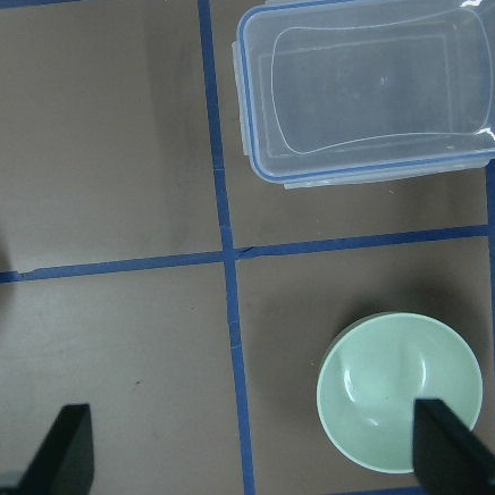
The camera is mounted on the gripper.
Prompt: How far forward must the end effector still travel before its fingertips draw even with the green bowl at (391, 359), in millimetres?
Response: 307 mm.

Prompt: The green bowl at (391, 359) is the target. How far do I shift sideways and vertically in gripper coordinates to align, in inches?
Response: Go 5.9 in right and 3.9 in down.

